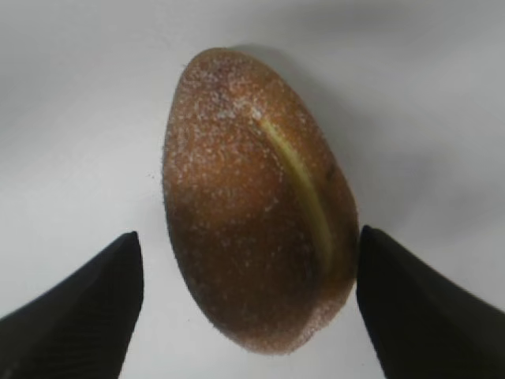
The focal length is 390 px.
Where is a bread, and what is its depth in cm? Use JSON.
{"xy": [252, 213], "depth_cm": 11.4}
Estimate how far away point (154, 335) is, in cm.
18.1
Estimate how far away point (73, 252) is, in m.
0.172
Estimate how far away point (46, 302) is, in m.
0.080
